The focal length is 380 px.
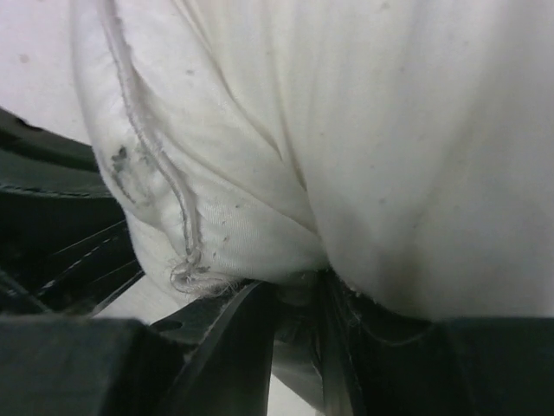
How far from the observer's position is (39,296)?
14.1 centimetres

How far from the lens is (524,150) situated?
147 mm

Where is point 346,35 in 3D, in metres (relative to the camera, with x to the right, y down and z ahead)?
(0.027, -0.066, 0.142)

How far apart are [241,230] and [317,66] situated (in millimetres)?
69

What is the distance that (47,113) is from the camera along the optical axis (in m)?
0.296

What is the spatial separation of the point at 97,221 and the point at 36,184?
0.029 meters

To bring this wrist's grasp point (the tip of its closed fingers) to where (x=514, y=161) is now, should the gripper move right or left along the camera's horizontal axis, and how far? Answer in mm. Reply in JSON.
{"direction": "right", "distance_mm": 90}

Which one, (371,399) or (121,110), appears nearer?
(371,399)

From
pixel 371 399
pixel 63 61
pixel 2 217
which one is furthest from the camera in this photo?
pixel 63 61

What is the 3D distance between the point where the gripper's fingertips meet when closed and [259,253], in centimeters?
2.1

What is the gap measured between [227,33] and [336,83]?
45 mm

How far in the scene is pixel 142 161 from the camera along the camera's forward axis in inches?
5.20

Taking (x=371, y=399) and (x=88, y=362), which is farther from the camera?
(x=371, y=399)

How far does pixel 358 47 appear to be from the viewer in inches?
5.57

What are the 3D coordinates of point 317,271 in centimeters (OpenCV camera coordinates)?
(1.5, 2.4, 14.2)

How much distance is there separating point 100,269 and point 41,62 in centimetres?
21.3

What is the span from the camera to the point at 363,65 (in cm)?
14.2

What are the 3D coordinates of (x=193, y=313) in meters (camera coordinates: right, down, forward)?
(-0.018, 0.023, 0.082)

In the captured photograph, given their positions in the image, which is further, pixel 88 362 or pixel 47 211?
pixel 47 211

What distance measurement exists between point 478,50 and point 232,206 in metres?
0.110

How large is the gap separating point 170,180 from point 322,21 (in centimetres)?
8.3

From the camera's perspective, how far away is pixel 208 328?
0.071m

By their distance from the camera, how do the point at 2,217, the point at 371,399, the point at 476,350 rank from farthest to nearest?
1. the point at 2,217
2. the point at 371,399
3. the point at 476,350

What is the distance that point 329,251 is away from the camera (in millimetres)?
143

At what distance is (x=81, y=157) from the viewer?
0.152 meters

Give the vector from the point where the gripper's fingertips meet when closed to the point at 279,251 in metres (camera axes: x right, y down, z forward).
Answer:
(-0.007, -0.002, -0.012)

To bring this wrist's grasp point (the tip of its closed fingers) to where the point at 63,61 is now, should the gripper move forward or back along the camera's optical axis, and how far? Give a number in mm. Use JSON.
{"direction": "forward", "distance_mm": 138}
